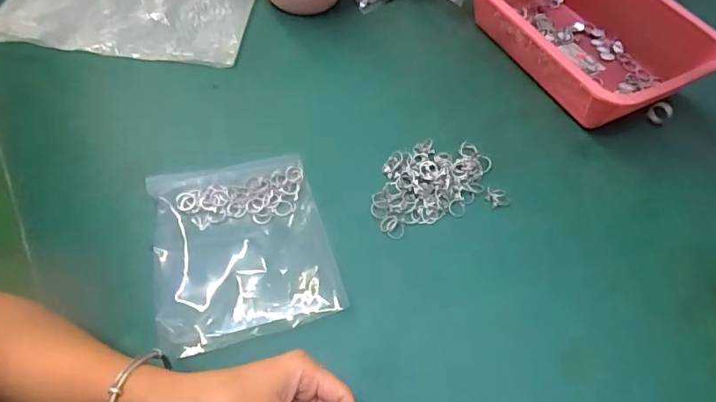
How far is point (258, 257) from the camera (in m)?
0.444
